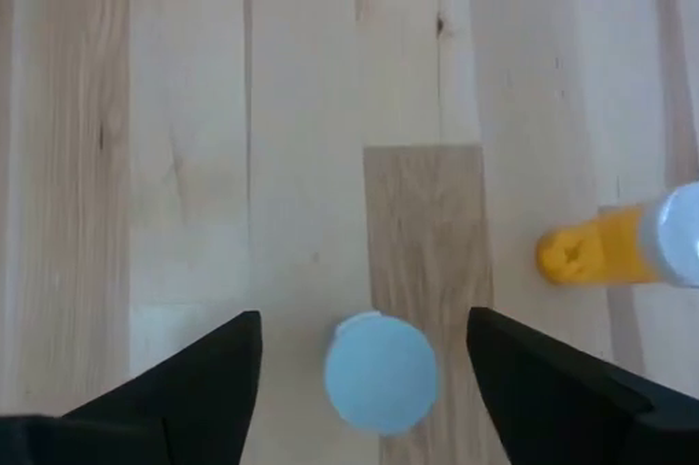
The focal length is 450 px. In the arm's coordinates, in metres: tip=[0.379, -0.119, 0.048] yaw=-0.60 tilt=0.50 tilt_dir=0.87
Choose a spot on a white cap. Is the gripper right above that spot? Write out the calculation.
White cap: pixel (696, 235)
Spot straight below the gripper: (362, 328)
Gap right in the picture: about 0.079 m
Gap up in the picture: about 0.023 m
Picture right, in the arm's axes = (cos(yaw), sin(yaw)) = (cos(-0.60), sin(-0.60)) = (0.825, -0.565)
Picture up, in the arm's axes = (-sin(yaw), cos(yaw)) = (0.565, 0.825)
Move = gap right * picture right + gap up * picture up = 0.079 * (0.825, -0.565) + 0.023 * (0.565, 0.825) = (0.078, -0.026) m
Goal = tip + move = (0.379, -0.119) + (0.078, -0.026) = (0.457, -0.145) m
Distance to move = sqrt(0.078^2 + (-0.026)^2) = 0.082 m
Lined up (within 0.02 m)? 0.082 >= 0.02, so no
